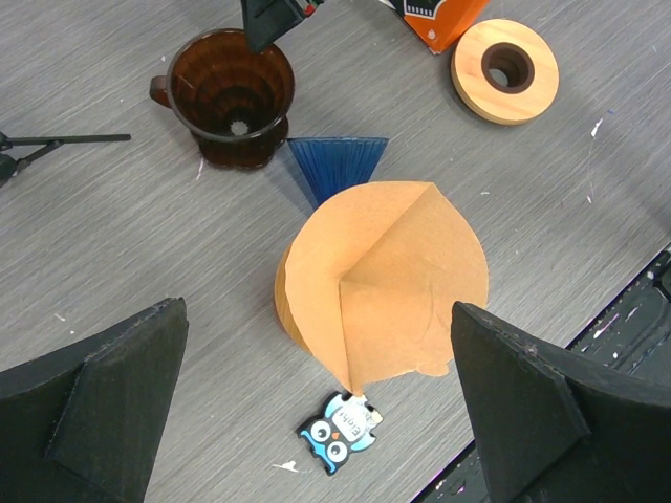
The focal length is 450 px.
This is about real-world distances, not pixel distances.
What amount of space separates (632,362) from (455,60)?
372 mm

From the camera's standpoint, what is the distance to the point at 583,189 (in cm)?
51.2

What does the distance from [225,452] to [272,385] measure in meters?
0.071

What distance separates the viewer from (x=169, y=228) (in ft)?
1.406

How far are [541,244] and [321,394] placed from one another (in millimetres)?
282

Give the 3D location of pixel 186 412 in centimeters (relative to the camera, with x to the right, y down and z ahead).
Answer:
(-13.4, 14.5, 40.2)

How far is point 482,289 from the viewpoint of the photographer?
0.246 m

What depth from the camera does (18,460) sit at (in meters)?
0.066

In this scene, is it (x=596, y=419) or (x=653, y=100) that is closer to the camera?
(x=596, y=419)

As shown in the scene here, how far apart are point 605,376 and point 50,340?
43.7 centimetres

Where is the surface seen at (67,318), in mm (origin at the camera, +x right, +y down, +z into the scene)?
(-241, 60, 399)

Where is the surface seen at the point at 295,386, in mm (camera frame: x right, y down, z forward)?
(-38, 126, 422)

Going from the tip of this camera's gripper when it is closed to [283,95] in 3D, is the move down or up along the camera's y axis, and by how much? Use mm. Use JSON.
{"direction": "up", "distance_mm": 155}

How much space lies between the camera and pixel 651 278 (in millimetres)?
505

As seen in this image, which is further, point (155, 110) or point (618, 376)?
point (155, 110)

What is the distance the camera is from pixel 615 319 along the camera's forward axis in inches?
19.27

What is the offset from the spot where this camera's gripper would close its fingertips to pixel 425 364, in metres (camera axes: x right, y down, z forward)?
(0.049, 0.036, 0.070)

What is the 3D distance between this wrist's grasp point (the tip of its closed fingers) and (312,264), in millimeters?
109

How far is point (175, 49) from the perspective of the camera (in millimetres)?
461

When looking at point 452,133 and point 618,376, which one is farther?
point 452,133

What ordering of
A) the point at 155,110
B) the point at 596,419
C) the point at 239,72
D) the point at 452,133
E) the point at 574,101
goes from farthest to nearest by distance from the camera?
the point at 574,101 → the point at 452,133 → the point at 155,110 → the point at 239,72 → the point at 596,419

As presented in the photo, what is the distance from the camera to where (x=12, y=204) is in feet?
1.340

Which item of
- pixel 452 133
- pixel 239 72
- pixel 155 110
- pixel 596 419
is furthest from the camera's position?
pixel 452 133

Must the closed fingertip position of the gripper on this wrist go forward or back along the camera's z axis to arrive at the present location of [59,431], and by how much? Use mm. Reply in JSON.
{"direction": "back", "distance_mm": 73}

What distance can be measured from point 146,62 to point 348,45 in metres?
0.213

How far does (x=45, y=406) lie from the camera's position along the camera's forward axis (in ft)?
0.239

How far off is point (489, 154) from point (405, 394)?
272 millimetres
